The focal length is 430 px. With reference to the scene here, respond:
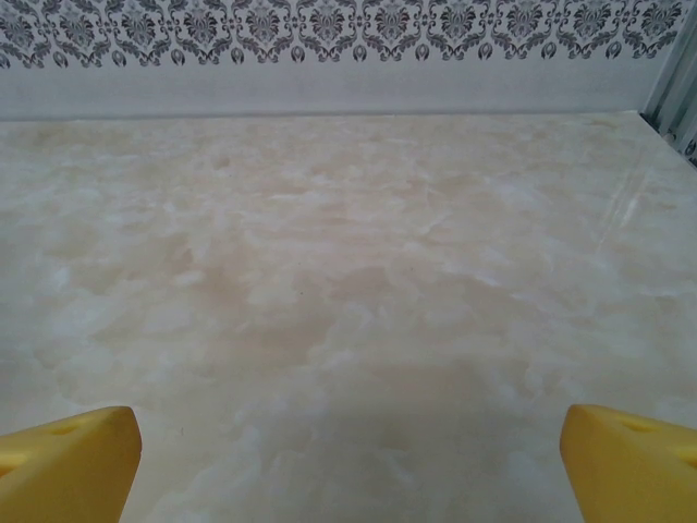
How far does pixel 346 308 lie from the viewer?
23.7 cm

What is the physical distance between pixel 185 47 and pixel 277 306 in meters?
0.314

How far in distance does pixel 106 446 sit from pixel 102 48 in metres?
0.457

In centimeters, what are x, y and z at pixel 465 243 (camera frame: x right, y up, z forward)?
(7.4, 1.4, 27.3)

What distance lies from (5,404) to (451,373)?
0.694 ft

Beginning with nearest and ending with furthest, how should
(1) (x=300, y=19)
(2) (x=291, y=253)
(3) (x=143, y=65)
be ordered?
(2) (x=291, y=253), (1) (x=300, y=19), (3) (x=143, y=65)

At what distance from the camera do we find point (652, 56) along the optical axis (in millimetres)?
403

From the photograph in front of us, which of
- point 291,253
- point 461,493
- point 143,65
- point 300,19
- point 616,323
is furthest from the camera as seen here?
point 143,65

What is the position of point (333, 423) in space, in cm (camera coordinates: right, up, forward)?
(-0.7, -7.0, 19.0)

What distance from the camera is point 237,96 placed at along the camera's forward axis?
439 millimetres

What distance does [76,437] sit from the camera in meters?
0.075

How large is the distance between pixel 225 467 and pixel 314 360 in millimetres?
62

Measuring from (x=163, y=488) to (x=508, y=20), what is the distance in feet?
1.449

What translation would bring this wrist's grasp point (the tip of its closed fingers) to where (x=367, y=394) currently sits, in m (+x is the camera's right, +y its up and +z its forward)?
(0.008, -0.025, 0.106)

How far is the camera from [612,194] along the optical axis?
307 mm

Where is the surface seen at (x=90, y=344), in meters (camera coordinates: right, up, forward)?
(-0.136, -0.041, 0.223)

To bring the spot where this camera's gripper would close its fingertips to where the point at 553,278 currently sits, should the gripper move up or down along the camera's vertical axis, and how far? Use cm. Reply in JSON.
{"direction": "up", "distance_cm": 2.8}

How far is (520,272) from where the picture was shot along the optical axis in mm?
253

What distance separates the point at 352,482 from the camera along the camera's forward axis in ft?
0.563

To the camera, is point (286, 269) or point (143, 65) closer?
point (286, 269)

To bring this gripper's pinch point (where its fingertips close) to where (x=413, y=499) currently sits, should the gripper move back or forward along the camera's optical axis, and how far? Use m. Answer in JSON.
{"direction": "forward", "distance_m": 0.073}

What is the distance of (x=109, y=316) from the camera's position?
0.237 metres

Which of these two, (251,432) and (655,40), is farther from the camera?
(655,40)

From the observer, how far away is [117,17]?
39.6 centimetres

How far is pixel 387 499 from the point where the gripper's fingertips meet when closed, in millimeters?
94

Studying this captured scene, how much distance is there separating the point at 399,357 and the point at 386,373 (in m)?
0.011

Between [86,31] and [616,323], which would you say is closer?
[616,323]
